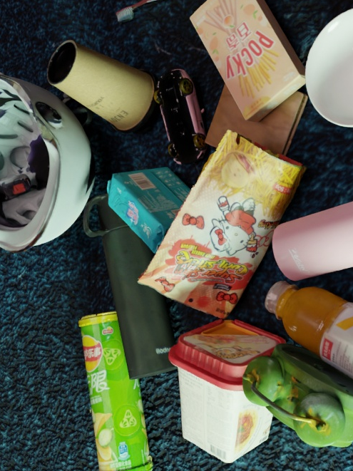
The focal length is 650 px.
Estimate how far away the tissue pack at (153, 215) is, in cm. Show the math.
Edge pixels: (113, 173), (168, 228)
Physical size across the view ≈ 9.7 cm
Size in pixels = √((168 - 113)² + (228 - 173)²) = 78 px
Depth = focal length · physical size / size in pixels = 650 · 9.7 / 78 = 80.8 cm
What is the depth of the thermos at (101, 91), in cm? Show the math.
Edge pixels: (53, 52), (148, 116)
Physical size across the view ≈ 15.2 cm
Size in pixels = √((148 - 53)² + (116 - 52)²) = 115 px
Depth = focal length · physical size / size in pixels = 650 · 15.2 / 115 = 85.9 cm
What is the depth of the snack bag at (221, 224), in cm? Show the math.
Edge pixels: (269, 151), (180, 302)
Physical size across the view ≈ 19.9 cm
Size in pixels = √((269 - 180)² + (302 - 151)²) = 175 px
Depth = focal length · physical size / size in pixels = 650 · 19.9 / 175 = 73.9 cm
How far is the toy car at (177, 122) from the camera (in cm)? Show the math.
Edge pixels: (170, 70), (193, 163)
Physical size across the view ≈ 12.3 cm
Size in pixels = √((193 - 170)² + (163 - 70)²) = 96 px
Depth = focal length · physical size / size in pixels = 650 · 12.3 / 96 = 83.3 cm
